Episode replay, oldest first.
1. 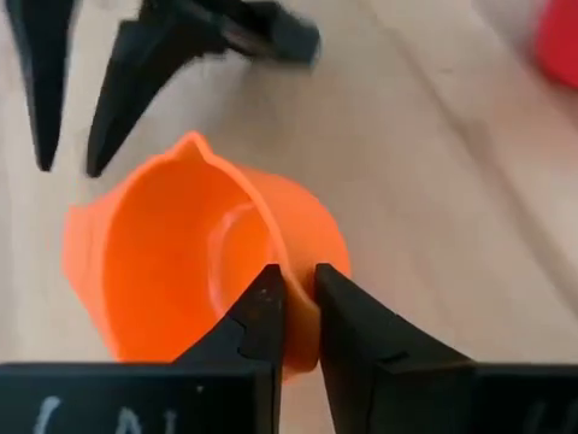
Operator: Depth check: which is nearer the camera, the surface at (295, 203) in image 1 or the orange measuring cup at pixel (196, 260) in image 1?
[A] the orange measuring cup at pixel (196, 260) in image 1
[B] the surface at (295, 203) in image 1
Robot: [B]
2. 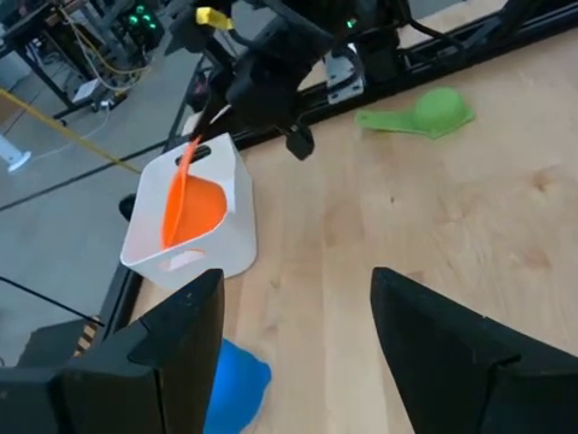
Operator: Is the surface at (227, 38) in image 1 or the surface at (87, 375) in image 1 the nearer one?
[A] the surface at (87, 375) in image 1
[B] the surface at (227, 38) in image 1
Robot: [A]
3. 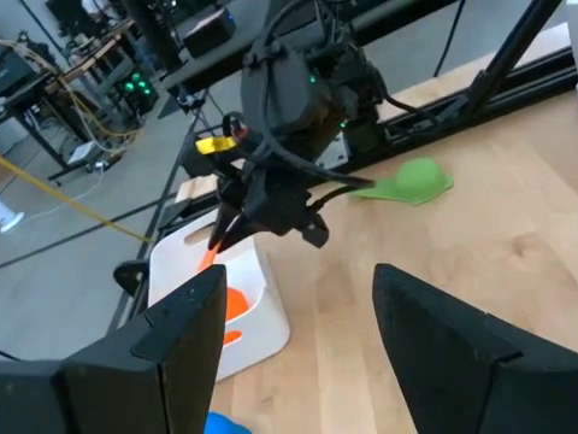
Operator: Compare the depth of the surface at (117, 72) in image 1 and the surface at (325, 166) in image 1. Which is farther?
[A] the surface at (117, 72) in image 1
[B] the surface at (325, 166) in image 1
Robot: [B]
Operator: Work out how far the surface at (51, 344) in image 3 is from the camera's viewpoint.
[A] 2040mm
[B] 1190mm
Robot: [A]
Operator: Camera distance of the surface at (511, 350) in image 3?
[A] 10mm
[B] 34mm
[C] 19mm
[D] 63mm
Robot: [D]
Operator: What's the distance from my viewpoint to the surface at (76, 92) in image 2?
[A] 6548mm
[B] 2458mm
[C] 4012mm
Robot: [C]
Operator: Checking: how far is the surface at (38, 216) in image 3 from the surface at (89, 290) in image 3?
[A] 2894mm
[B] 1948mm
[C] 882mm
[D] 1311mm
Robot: [B]
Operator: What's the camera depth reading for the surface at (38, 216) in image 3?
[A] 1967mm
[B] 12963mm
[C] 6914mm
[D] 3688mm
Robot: [D]
